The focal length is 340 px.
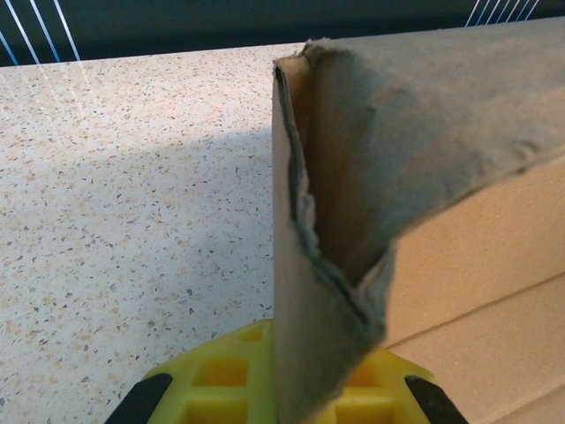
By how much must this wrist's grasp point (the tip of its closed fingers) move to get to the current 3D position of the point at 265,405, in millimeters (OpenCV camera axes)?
(-4, -3, -39)

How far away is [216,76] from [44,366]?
27.4cm

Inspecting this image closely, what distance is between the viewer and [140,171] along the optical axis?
25.6 centimetres

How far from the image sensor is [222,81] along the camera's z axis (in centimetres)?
33.4

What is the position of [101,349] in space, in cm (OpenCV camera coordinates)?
(-9.6, 7.3, 18.0)

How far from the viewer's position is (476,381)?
18.3 centimetres

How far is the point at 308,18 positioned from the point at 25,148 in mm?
321

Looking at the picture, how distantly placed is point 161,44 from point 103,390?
33.6 centimetres

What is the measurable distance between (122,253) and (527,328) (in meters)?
0.251

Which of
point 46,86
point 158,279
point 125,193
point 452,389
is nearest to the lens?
point 452,389

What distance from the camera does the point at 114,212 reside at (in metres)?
0.232

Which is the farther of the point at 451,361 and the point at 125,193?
the point at 125,193

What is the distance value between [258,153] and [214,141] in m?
0.037

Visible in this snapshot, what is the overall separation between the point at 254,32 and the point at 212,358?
39.8cm

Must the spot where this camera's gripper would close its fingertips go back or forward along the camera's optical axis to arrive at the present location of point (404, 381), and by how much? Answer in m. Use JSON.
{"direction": "back", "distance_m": 0.032}

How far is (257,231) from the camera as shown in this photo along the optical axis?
0.770ft

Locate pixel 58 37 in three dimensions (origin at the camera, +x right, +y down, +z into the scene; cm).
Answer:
(-21.6, -16.8, 32.8)

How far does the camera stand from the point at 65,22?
0.322m

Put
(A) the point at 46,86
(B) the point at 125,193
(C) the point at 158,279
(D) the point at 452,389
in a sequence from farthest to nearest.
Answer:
(A) the point at 46,86
(B) the point at 125,193
(C) the point at 158,279
(D) the point at 452,389

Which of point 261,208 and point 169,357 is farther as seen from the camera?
point 261,208

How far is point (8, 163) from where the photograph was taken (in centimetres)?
24.8

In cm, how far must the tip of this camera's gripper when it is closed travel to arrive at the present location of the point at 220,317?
11.3

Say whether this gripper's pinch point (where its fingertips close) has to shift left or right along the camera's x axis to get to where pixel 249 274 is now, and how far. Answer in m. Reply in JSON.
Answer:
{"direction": "left", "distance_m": 0.022}

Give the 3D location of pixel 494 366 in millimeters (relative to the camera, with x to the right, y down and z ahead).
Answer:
(118, 86, 188)

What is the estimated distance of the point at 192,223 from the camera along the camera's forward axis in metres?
0.233

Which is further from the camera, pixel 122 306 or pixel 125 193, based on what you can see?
pixel 125 193

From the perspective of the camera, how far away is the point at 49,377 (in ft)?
0.559
